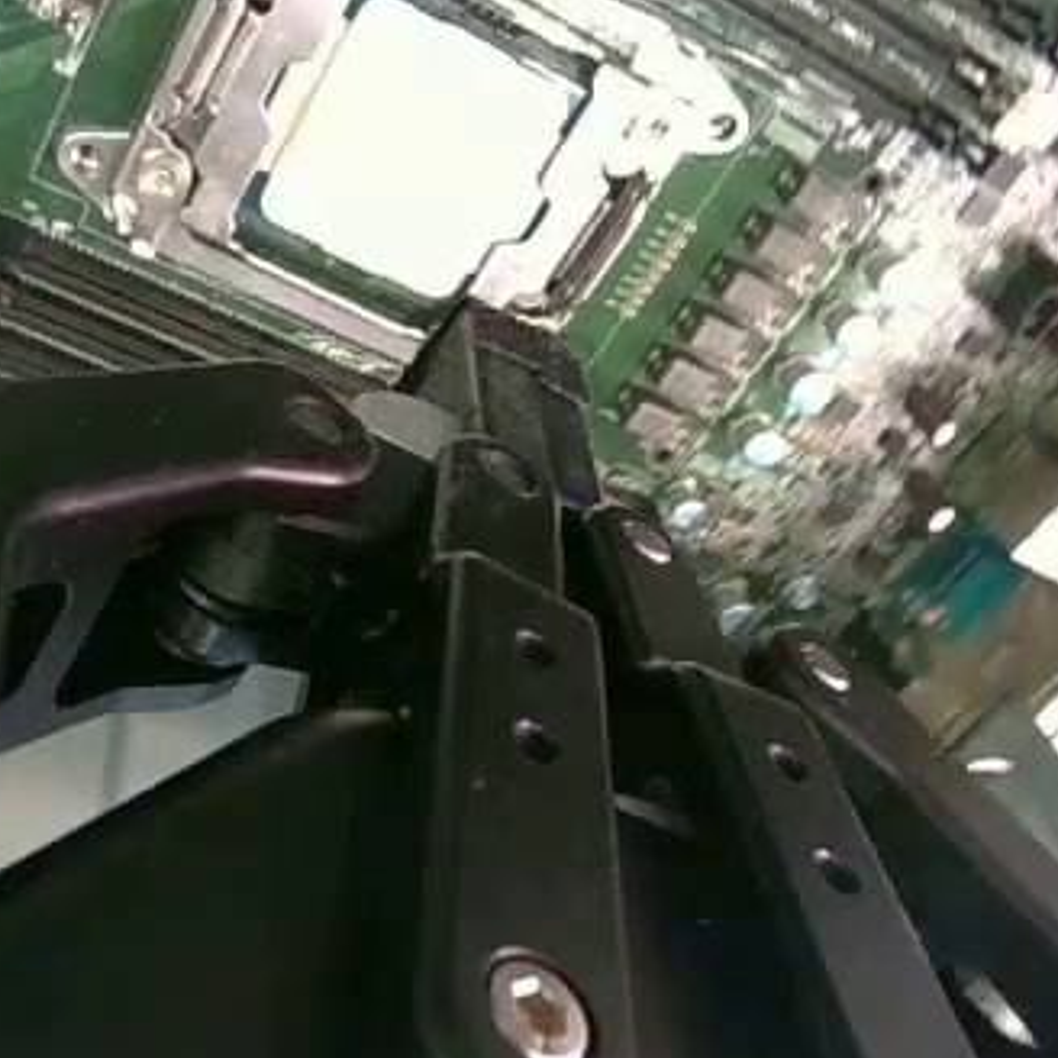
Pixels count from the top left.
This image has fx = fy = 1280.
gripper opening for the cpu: 4.3 cm
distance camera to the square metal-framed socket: 20.2 cm
